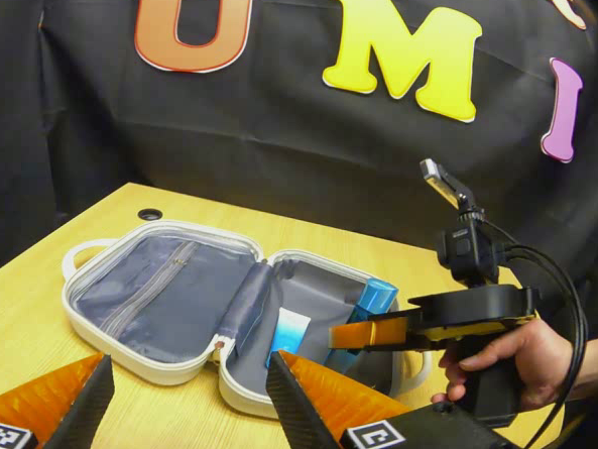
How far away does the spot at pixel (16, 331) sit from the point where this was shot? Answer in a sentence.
The z-distance from the camera to the spot at pixel (16, 331) is 24.3 cm.
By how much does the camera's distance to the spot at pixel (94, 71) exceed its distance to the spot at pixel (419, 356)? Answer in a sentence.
The spot at pixel (94, 71) is farther from the camera than the spot at pixel (419, 356) by 11.1 cm.
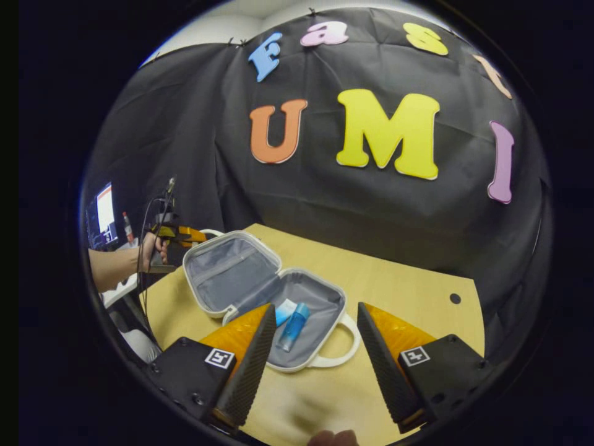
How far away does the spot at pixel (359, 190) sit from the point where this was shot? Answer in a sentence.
The z-distance from the camera to the spot at pixel (359, 190) is 68.4 cm.
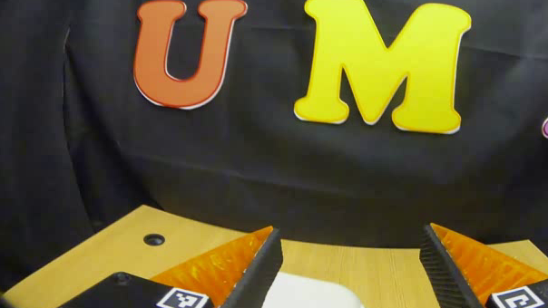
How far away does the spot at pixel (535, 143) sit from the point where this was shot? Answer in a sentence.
The z-distance from the camera to the spot at pixel (535, 143) is 43.0 cm.
